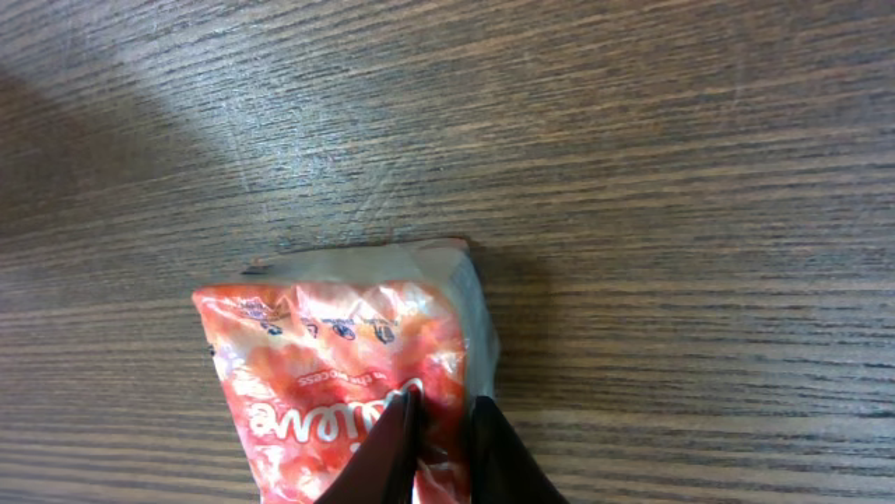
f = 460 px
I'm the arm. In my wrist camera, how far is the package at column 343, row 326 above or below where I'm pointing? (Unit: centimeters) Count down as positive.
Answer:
-2.0
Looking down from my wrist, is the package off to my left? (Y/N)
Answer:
Y
